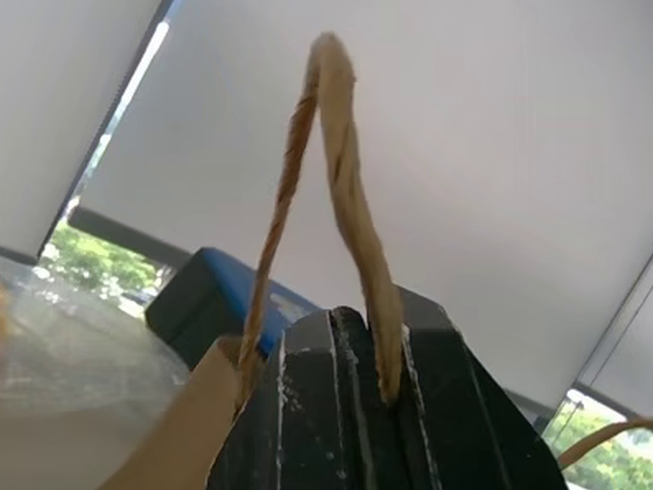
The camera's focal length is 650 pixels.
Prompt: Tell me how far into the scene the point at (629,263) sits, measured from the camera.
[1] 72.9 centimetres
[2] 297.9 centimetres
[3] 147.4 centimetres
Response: [3] 147.4 centimetres

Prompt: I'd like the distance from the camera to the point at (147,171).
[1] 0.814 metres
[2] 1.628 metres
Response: [1] 0.814 metres

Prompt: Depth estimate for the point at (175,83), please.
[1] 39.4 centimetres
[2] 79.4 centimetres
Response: [2] 79.4 centimetres

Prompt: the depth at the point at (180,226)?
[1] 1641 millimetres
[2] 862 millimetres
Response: [2] 862 millimetres

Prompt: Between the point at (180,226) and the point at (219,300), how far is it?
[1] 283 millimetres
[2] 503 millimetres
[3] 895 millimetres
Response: [1] 283 millimetres

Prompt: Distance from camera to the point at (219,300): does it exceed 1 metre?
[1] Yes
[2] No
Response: [2] No

